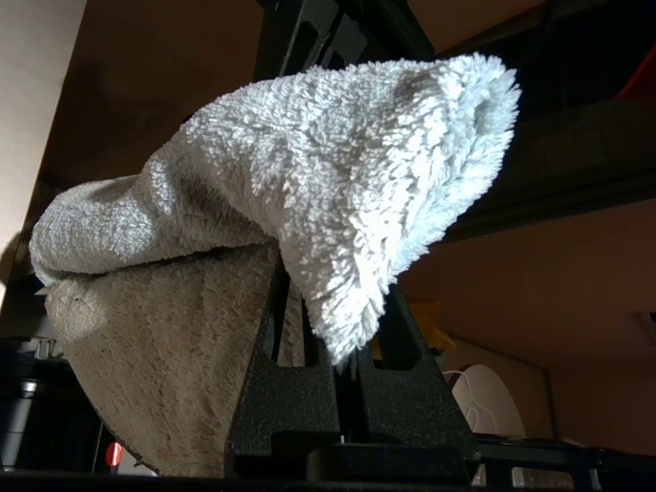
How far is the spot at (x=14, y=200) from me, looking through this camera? Approx. 336 millimetres.
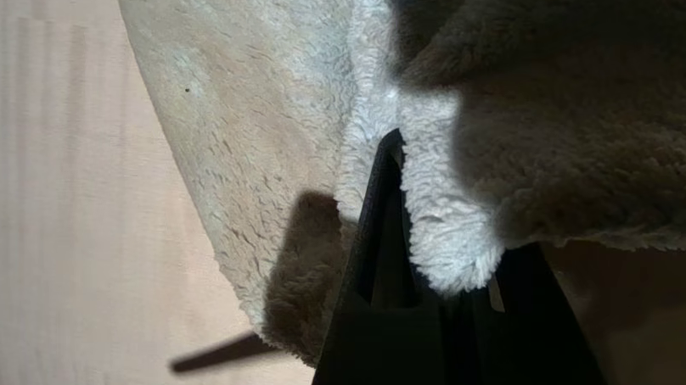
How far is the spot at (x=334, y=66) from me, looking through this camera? Approx. 143 millimetres.
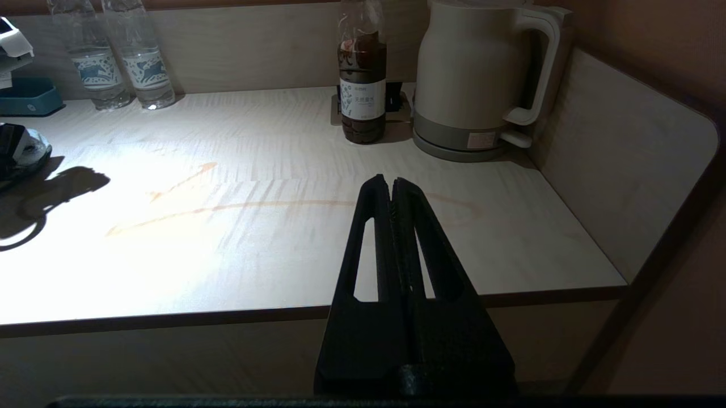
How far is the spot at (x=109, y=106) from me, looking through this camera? Approx. 681 millimetres.
